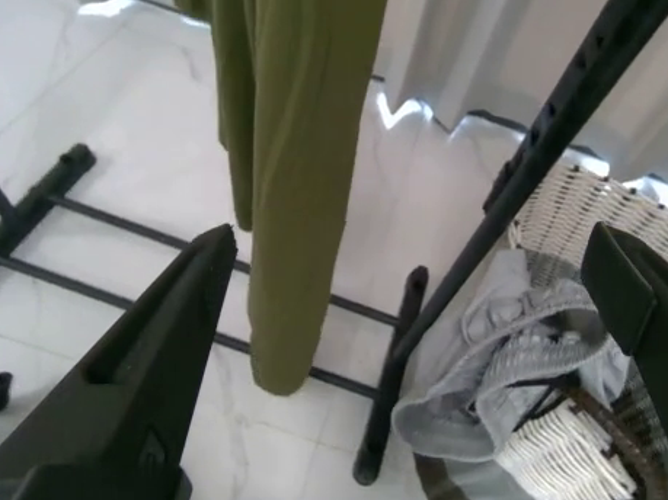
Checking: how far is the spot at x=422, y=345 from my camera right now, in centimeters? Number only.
50.1
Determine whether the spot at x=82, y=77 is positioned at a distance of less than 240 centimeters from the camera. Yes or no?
Yes
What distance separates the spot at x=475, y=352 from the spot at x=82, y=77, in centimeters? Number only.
114.3
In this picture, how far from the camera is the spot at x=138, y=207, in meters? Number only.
0.964
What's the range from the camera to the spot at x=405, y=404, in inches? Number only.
17.4
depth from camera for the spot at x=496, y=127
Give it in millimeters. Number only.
1228
